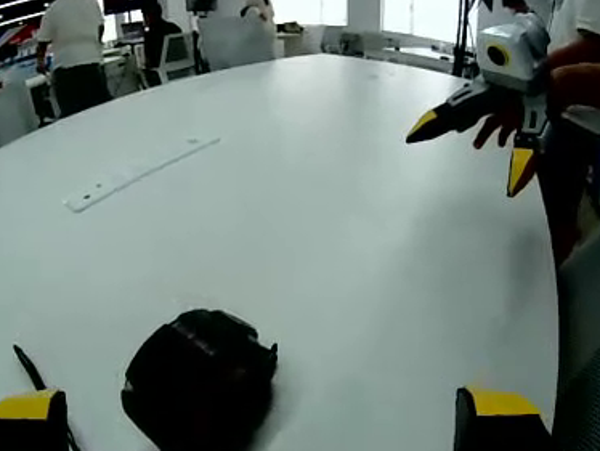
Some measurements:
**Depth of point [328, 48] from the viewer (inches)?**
216.4in

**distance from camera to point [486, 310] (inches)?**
10.9in

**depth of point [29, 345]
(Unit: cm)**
21.5cm

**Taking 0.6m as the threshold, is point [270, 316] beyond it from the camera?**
no

